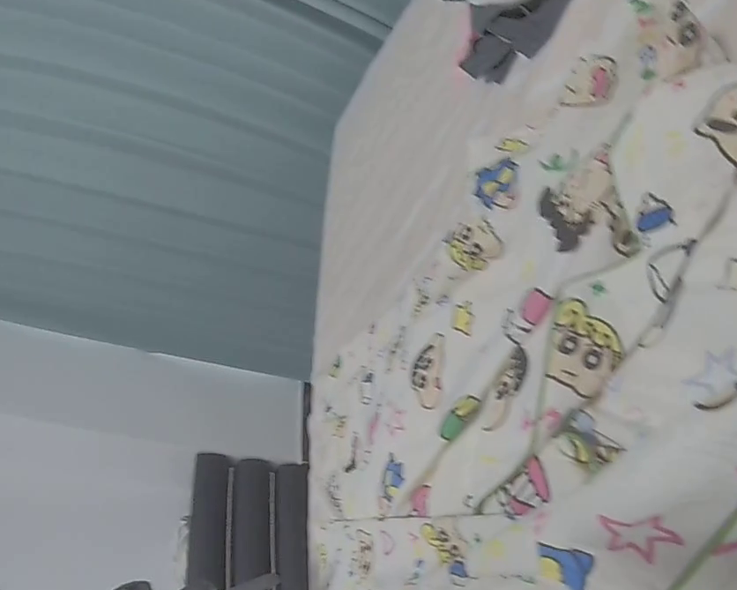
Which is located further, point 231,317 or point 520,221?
point 231,317

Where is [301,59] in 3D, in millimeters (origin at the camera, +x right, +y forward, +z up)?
(-242, 1468, 738)

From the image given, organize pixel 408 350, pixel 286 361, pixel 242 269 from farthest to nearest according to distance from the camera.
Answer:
pixel 286 361, pixel 242 269, pixel 408 350

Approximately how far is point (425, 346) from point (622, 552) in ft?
0.761

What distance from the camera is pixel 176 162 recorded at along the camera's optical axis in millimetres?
1688

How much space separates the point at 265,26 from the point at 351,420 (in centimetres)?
135.0

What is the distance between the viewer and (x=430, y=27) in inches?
30.70

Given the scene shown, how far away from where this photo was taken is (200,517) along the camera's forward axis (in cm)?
177.4

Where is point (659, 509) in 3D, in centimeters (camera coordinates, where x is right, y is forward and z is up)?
(8.2, 10.3, -6.1)

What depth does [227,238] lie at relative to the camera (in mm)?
1943

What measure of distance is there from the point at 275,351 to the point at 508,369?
2.219 m

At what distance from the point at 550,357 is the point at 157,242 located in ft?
6.329

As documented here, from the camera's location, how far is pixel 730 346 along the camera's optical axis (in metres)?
0.131

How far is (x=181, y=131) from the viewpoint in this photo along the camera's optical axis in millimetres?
1616

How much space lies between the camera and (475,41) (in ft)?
1.517

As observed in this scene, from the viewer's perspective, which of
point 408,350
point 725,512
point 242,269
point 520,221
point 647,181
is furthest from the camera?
point 242,269

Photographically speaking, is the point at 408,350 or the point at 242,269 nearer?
the point at 408,350

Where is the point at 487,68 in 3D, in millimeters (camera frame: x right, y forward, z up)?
(104, 437, 229)

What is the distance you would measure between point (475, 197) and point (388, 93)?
0.656m

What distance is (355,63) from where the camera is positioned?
147.3 cm

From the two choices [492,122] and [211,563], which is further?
[211,563]

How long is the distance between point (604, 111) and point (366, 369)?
0.338 m

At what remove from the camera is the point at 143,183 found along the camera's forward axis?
1.712 metres
